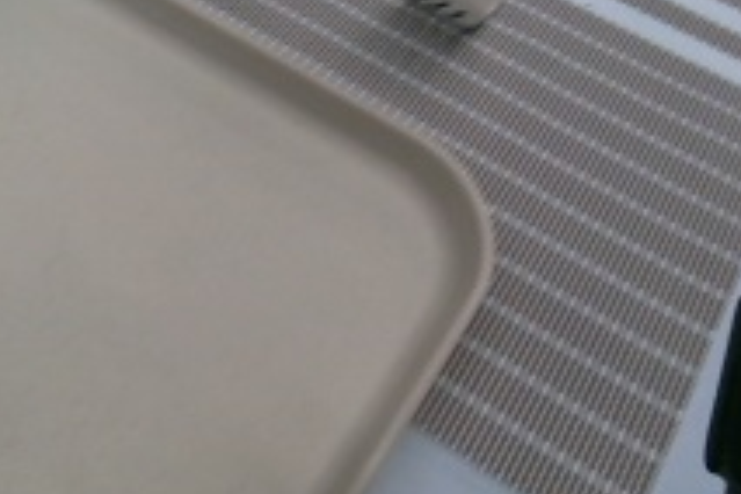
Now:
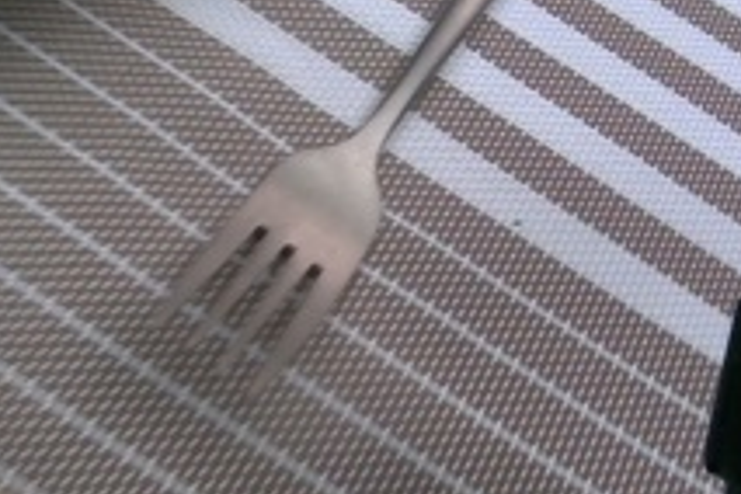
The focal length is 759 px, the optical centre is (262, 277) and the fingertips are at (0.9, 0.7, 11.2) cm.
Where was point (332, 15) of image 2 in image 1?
out of view
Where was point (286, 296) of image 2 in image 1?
[446, 31]
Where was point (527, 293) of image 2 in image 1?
[595, 39]
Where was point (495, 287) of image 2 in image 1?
[574, 34]
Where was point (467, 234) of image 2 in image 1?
[555, 9]
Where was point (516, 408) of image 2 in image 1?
[592, 89]
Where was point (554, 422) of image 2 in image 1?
[617, 99]
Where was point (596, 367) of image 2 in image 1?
[644, 75]
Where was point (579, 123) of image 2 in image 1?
out of view
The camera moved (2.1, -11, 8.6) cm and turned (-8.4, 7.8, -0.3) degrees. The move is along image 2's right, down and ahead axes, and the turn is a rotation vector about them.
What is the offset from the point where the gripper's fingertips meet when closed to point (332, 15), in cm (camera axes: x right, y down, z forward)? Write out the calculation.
Match in image 1: out of view, so can't triangulate
Depth ~ 15.6 cm
Right of the camera = (x - centre x) * depth / focal length = (332 - 262) * 15.6 / 759 = 1.4 cm
Down from the camera = (y - centre y) * depth / focal length = (15 - 277) * 15.6 / 759 = -5.4 cm
Offset = (right, down, depth) - fingertips = (1.4, -5.4, 15.6) - (0.9, 0.7, 11.2) = (0.5, -6.1, 4.4) cm
If I closed now, would that point be between the fingertips? no
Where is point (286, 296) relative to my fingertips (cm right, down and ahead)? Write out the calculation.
Match in image 1: (446, 31)
Lens distortion: small
With the camera's turn undone = (446, 31) rotated by (8.4, -7.8, 0.3) degrees = (349, -91)
Disparity in y = -91 - 296 = -387 px
Pixels from centre = -91 - 277 = -368 px
Depth = (focal length * move down - pixels from centre * move ahead) / disparity = (759 * (-11) - (-368) * 8.6) / (-387) = (-8349 - (-3164.8)) / (-387) = -5184.2 / (-387) = 13.4 cm
Right of the camera = (x - centre x) * depth / focal length = (286 - 262) * 13.4 / 759 = 0.4 cm
Down from the camera = (y - centre y) * depth / focal length = (296 - 277) * 13.4 / 759 = 0.3 cm
Offset = (right, down, depth) - fingertips = (0.4, 0.3, 13.4) - (0.9, 0.7, 11.2) = (-0.5, -0.4, 2.2) cm
If I closed now, would that point be between the fingertips? no
